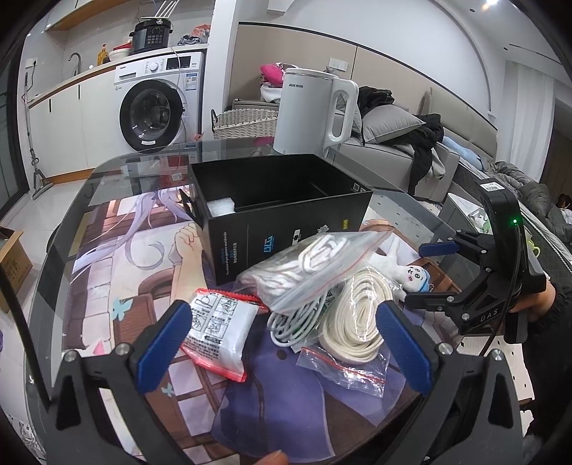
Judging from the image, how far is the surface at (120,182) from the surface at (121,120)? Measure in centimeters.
112.9 centimeters
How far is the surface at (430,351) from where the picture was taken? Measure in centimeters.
6.1 centimeters
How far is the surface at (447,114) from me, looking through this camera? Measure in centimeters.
166.7 centimeters
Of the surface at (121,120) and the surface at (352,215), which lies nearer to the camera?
the surface at (352,215)
